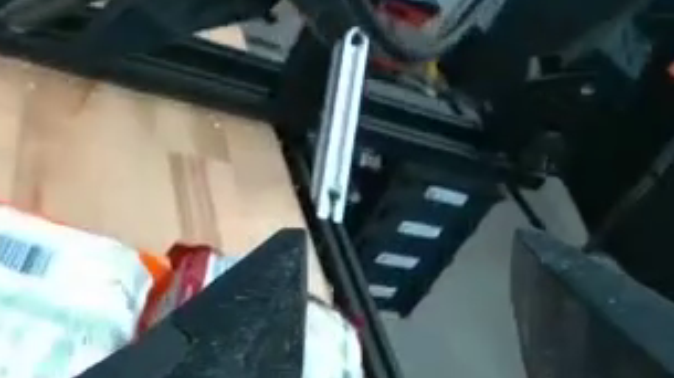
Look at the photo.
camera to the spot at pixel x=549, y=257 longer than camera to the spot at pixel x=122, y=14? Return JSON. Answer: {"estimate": false}
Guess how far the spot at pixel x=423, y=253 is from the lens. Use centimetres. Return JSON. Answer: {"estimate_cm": 71.1}
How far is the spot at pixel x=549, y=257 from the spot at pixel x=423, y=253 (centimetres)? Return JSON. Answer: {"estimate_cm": 62.3}
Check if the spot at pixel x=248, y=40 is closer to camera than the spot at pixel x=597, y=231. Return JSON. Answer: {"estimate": true}
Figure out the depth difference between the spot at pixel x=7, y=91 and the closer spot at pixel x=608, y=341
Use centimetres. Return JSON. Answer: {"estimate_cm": 37.3}
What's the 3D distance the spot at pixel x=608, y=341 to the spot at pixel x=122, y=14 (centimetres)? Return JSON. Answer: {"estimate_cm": 25.1}
